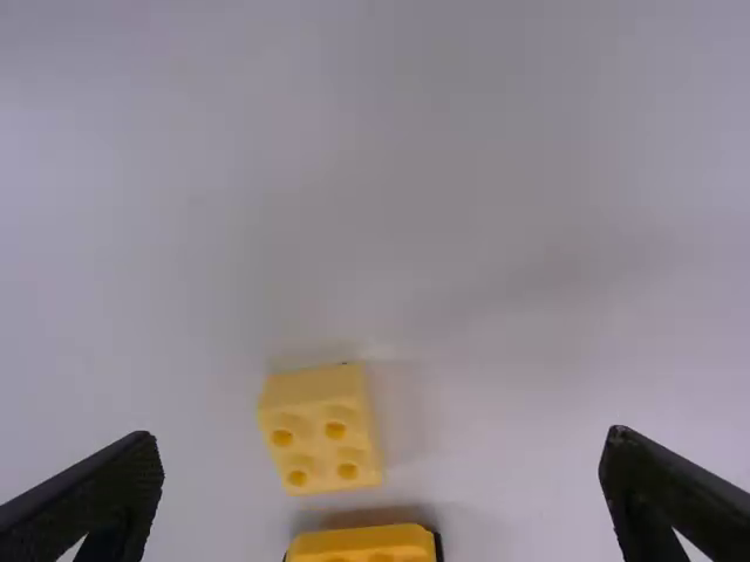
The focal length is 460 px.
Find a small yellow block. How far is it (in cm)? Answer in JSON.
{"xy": [389, 543], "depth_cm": 15.5}
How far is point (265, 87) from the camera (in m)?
0.12
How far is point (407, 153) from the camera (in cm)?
12.1
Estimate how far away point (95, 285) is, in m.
0.14
